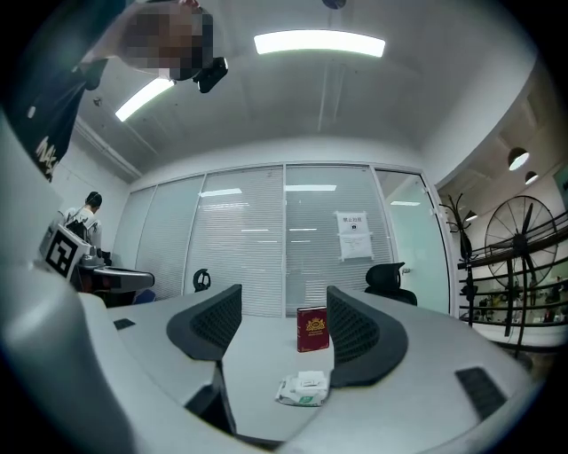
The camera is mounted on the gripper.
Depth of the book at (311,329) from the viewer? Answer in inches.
It's roughly 21.1 in from the lens.
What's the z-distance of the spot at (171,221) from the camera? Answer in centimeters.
Estimated at 142.2 cm.
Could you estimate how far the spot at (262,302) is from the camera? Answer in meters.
I'd say 1.053 m.
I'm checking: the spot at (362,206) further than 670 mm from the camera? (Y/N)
Y
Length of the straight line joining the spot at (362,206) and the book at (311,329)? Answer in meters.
About 1.227 m.
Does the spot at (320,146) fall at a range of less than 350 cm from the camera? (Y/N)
Y
